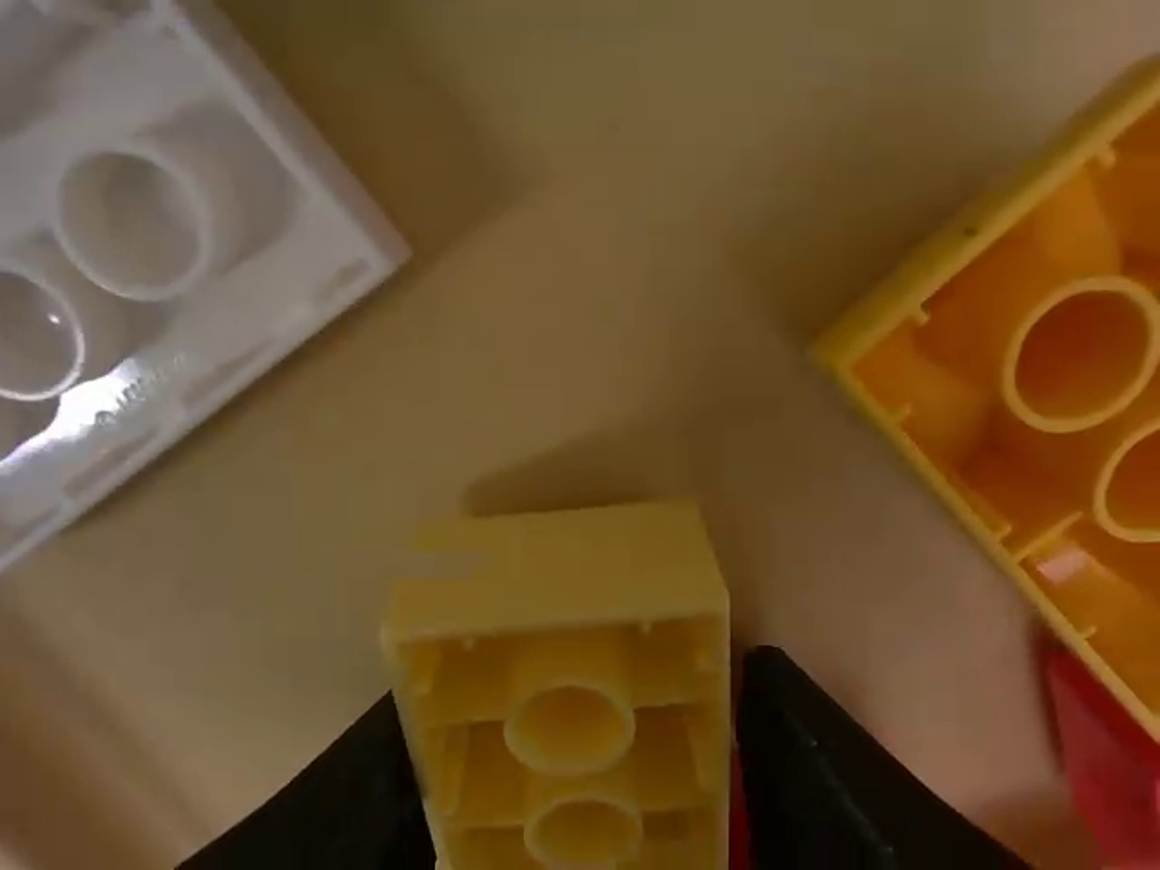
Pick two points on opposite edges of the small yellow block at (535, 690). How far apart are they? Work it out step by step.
Physical span ≈ 3.3 cm
Edge pixels: (394, 695), (729, 684)
Apparent span = √((729 − 394)² + (695 − 684)²) = 335 px
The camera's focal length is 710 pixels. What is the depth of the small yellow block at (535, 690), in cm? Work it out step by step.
Depth = focal length × physical span ÷ apparent span = 710 × 3.3 ÷ 335 = 7.0 cm
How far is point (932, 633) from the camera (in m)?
0.10
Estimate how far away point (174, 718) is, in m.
0.10
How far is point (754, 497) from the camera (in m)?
0.09
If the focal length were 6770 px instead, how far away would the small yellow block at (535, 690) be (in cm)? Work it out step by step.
Depth = focal length × physical span ÷ apparent span = 6770 × 3.3 ÷ 335 = 66.7 cm
